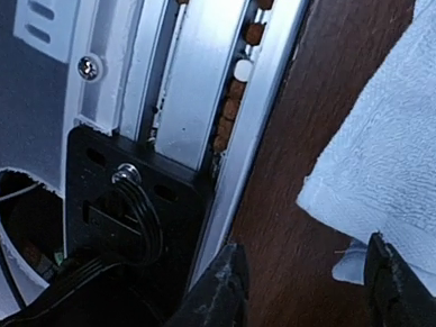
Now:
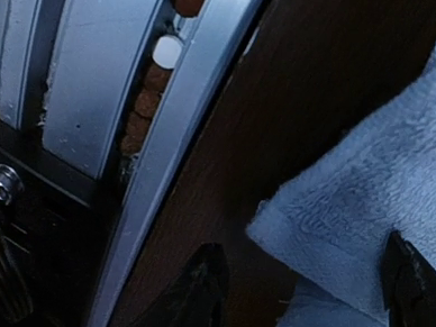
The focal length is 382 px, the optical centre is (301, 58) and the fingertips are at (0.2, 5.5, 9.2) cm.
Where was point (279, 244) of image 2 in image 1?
[322, 208]
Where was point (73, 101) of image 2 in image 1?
[179, 111]
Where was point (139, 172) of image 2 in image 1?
[228, 159]
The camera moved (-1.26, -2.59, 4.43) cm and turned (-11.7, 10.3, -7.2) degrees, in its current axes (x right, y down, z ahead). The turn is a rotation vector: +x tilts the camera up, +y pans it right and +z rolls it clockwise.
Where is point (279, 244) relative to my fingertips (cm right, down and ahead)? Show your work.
In image 1: (322, 208)
Lens distortion: large, but it mostly cancels out here
With the camera's turn undone = (322, 208) rotated by (11.7, -10.3, 7.2) degrees = (240, 122)
Parallax in y = 122 − 244 = -122 px
Pixels from centre = 122 − 58 = 64 px
Depth = (focal length × move down − pixels from centre × move ahead) ÷ parallax = (382 × (-2.59) − 64 × 4.43) ÷ (-122) = (-989.38 − 283.52) ÷ (-122) = -1272.9 ÷ (-122) = 10.4 cm
Right of the camera ≈ -0.6 cm
Down from the camera ≈ 5.5 cm
Offset = (right, down, depth) − fingertips = (-0.6, 5.5, 10.4) − (0.2, 5.5, 9.2) = (-0.8, 0.0, 1.2) cm
Would the fingertips close on that exact spot? maybe
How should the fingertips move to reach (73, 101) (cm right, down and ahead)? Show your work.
In image 1: (179, 111)
Lens distortion: large, but it mostly cancels out here
With the camera's turn undone = (179, 111) rotated by (11.7, -10.3, 7.2) degrees = (97, 12)
Parallax in y = 12 − 101 = -89 px
Pixels from centre = 12 − 58 = -46 px
Depth = (focal length × move down − pixels from centre × move ahead) ÷ parallax = (382 × (-2.59) − (-46) × 4.43) ÷ (-89) = (-989.38 − (-203.78)) ÷ (-89) = -785.6 ÷ (-89) = 8.8 cm
Right of the camera ≈ -6.0 cm
Down from the camera ≈ 1.1 cm
Offset = (right, down, depth) − fingertips = (-6.0, 1.1, 8.8) − (0.2, 5.5, 9.2) = (-6.2, -4.4, -0.4) cm
Would the fingertips close on that exact spot? no
